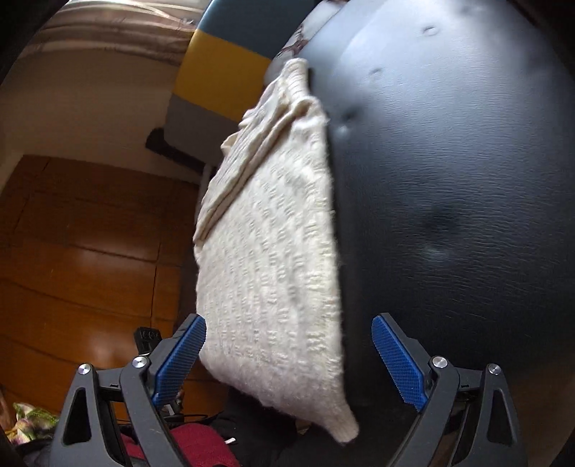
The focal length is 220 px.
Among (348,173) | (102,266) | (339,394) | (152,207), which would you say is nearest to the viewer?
(339,394)

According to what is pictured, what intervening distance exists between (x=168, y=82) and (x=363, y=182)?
146.3 centimetres

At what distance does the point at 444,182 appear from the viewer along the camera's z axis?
0.313 ft

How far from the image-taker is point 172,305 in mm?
1325

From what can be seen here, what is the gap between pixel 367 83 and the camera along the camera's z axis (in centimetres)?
15.2

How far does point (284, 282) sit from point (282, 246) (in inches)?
1.38

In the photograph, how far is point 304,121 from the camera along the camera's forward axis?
0.714 ft

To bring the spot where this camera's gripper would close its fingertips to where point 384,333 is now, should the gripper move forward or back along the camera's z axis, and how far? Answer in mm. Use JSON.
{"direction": "back", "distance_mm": 34}

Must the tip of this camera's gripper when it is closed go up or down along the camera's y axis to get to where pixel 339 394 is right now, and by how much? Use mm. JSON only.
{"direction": "down", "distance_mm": 65}

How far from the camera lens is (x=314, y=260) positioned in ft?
0.557

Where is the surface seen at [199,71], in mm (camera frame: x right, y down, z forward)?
(-413, -864, 739)

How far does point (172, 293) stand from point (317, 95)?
1479 mm

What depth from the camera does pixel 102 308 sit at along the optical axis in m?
1.031

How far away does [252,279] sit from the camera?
0.255 meters

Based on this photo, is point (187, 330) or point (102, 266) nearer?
point (187, 330)

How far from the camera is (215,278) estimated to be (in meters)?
0.378

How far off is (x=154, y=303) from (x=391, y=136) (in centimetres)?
153.1

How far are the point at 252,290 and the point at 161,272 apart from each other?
1397 mm

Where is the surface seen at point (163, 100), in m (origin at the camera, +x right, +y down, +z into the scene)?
(-0.786, -0.972, 1.008)

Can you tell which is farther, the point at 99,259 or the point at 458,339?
the point at 99,259

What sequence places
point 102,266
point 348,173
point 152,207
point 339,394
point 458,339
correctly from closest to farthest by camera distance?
point 458,339, point 339,394, point 348,173, point 102,266, point 152,207

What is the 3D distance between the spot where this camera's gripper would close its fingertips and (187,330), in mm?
60

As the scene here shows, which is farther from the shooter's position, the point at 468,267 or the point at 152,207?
the point at 152,207

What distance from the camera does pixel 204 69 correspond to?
28.74 inches

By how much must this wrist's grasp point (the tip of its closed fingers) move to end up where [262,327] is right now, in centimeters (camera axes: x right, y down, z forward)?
(-2.6, 4.1, 8.7)

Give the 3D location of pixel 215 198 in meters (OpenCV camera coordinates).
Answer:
(-0.140, -0.105, 0.415)

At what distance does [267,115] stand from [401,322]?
0.321 m
